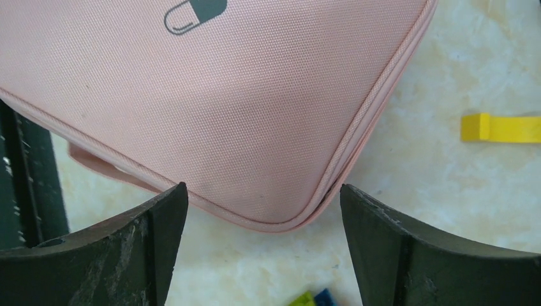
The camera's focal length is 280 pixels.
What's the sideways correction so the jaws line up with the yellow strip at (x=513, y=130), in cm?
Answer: Probably 24.2 cm right.
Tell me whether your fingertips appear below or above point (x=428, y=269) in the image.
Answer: The fingertips appear above point (x=428, y=269) in the image.
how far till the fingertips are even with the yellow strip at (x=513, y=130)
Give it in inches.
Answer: The yellow strip at (x=513, y=130) is 4.3 in ahead.
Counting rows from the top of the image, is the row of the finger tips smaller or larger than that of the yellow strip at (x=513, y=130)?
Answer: The row number is larger for the finger tips.
